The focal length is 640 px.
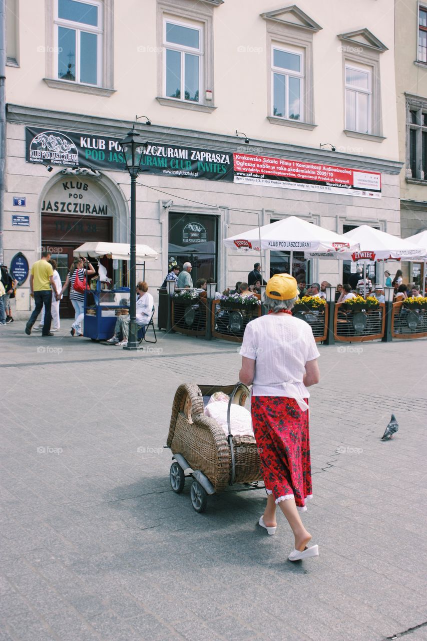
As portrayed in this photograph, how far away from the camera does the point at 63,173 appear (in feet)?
57.9

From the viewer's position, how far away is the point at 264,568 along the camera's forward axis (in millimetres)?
3498

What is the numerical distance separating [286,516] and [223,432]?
0.77 metres

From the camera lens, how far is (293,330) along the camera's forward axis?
3832 millimetres

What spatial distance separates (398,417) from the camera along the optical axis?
7391 millimetres

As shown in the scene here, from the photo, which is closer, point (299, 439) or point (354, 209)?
point (299, 439)

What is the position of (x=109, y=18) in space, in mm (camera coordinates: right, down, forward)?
(-2960, -8616, 18328)

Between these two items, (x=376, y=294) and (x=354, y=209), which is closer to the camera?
(x=376, y=294)

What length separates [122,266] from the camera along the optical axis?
1928cm

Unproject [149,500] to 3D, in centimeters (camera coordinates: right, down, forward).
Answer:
(-45, 128, 455)

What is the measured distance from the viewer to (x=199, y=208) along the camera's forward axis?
20.2 metres

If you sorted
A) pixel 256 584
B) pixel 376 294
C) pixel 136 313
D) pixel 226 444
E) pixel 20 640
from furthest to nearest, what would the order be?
pixel 376 294
pixel 136 313
pixel 226 444
pixel 256 584
pixel 20 640

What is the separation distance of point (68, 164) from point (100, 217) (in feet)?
6.06

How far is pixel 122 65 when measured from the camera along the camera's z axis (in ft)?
61.1

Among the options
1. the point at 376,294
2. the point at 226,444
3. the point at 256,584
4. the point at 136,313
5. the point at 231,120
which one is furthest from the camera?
the point at 231,120

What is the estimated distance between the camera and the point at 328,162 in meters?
23.1

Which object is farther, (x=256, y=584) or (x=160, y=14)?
(x=160, y=14)

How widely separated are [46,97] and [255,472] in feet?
51.3

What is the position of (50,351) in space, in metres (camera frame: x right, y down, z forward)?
(-3.08, 0.59, 12.09)

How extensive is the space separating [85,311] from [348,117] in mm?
14586

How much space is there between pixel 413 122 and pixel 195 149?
1145cm

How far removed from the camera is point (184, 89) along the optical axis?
20062mm

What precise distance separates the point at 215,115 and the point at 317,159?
14.4ft
